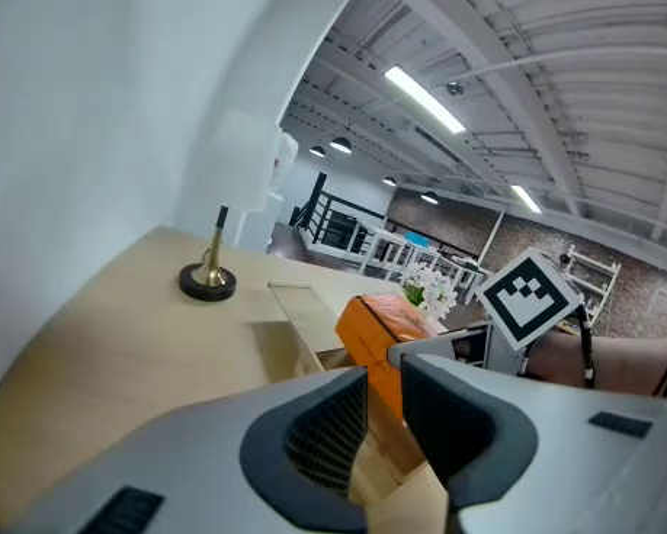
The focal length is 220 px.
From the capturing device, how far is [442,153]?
11.503 ft

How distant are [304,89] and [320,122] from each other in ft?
3.387

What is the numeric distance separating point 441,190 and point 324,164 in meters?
2.792

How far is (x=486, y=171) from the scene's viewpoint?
3288mm

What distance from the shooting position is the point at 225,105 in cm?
75.8

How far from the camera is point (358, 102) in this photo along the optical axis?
3.443 meters

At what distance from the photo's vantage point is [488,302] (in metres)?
0.156

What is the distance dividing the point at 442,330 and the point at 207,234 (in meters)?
1.062

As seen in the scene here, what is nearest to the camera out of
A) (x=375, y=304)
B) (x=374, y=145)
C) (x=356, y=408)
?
(x=356, y=408)

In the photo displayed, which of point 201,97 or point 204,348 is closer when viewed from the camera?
point 204,348

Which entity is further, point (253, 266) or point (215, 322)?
point (253, 266)

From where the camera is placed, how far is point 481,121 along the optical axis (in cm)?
220.6

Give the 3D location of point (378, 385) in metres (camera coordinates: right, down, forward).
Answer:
(0.046, 0.135, 0.230)

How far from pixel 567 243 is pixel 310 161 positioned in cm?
585.0

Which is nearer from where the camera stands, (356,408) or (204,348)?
(356,408)

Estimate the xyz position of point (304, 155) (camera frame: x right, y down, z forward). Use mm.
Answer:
(-736, -2520, 4733)

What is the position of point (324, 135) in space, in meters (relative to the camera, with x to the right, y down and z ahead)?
(-0.299, -3.004, 4.602)

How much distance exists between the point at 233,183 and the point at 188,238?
40.6cm

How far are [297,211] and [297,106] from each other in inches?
92.57

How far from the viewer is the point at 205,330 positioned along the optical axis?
14.99 inches

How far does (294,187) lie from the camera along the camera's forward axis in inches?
192.74

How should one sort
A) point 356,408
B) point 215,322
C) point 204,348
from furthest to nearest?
point 215,322, point 204,348, point 356,408

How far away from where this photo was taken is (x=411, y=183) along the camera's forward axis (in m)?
4.771
